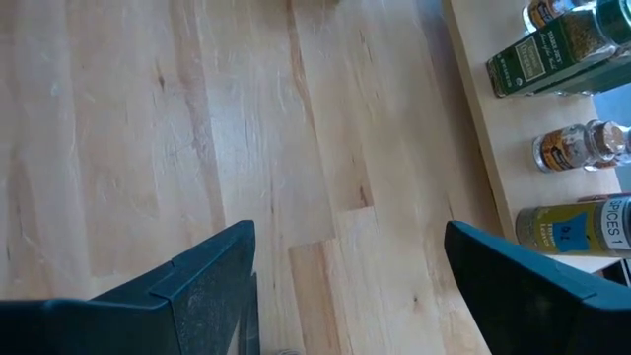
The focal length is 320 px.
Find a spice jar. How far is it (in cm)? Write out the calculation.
Location: (582, 144)
Edges: (574, 125), (583, 166)
Apparent size = sqrt((583 - 574)^2 + (166 - 125)^2) = 42 px
Actual size ≈ 3.9 cm
Distance = focal length * actual size / apparent size = 320 * 3.9 / 42 = 29.7 cm
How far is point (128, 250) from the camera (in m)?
0.211
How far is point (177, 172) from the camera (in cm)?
23.2
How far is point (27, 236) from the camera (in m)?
0.192
